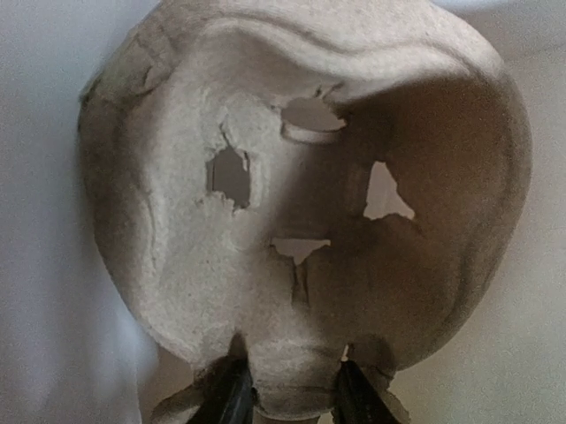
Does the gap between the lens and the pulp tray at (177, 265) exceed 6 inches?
Nope

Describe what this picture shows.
A close-up of a greyish-brown molded pulp piece with a rounded hollow and several ragged holes, with dark gripper tips at the bottom edge and pale surfaces behind it.

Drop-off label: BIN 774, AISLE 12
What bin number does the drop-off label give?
The label gives bin 774.

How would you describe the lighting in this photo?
Dim, with soft shadows

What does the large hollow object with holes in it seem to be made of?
Molded paper pulp

